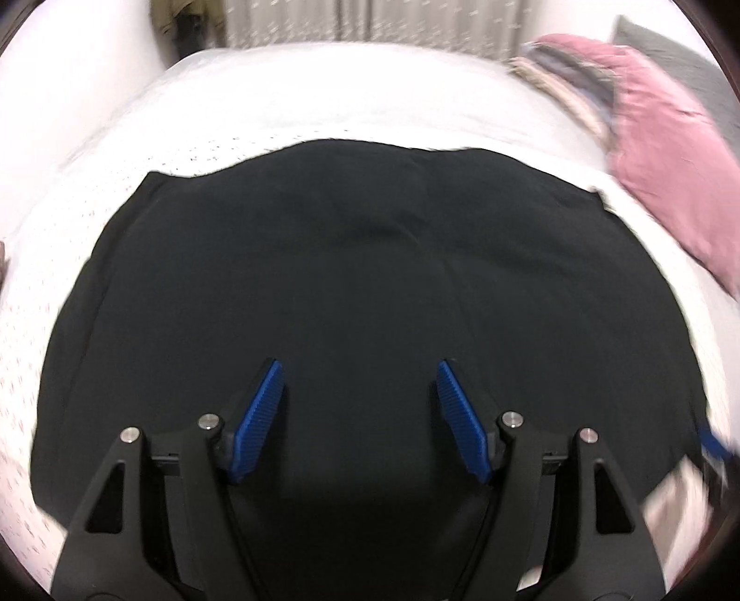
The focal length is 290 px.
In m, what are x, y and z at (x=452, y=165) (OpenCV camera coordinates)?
(0.073, -0.118, 0.226)

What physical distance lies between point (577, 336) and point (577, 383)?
0.03 metres

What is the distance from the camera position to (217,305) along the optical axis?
15.3 centimetres

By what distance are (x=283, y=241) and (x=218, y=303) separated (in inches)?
2.30

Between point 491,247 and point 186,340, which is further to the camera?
point 491,247

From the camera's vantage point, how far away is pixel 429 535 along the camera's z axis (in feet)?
0.32

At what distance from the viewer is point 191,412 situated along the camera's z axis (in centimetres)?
12.0

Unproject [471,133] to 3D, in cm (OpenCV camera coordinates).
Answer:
(15.6, -25.0, 36.4)

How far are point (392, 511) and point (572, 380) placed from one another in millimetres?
126

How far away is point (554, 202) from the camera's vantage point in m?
0.22

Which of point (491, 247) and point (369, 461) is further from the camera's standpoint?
point (491, 247)

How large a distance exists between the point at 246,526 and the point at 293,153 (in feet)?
0.88

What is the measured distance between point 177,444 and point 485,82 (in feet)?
3.02

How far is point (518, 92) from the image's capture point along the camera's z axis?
23.04 inches

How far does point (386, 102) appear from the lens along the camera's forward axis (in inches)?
15.92

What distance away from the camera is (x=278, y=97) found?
16.11 inches

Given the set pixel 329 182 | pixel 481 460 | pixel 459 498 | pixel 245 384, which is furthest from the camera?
pixel 329 182

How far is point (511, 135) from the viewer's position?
0.38 metres

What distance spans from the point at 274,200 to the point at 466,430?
19.2 cm

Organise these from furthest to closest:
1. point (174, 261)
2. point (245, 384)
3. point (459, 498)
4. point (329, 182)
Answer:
point (329, 182) → point (174, 261) → point (245, 384) → point (459, 498)

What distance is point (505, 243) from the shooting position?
0.19 meters

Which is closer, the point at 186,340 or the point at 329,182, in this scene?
the point at 186,340

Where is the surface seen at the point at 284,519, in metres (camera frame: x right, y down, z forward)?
(-0.037, 0.100, 0.098)
